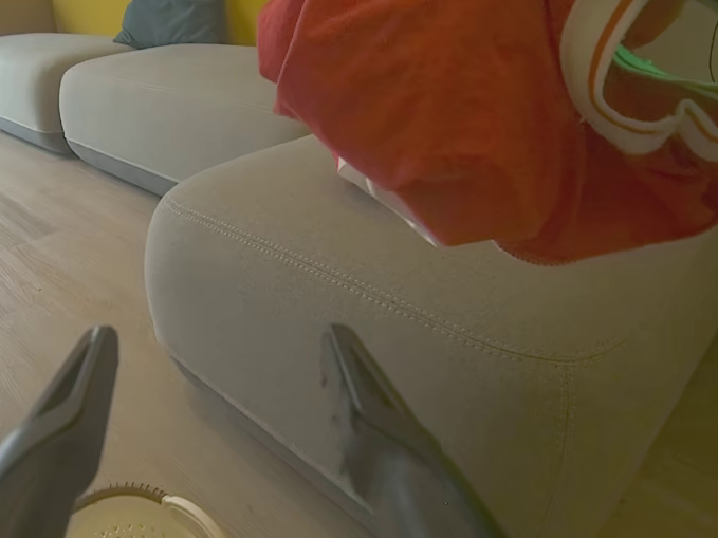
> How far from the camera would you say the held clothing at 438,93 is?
The depth is 21.3 cm.
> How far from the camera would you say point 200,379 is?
The depth is 68.7 cm.
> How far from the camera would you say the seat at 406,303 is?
The depth is 44.4 cm.
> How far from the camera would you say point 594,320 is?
The depth is 44.0 cm.
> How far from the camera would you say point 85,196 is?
The depth is 140.5 cm.
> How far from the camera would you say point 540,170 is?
The depth is 22.6 cm.
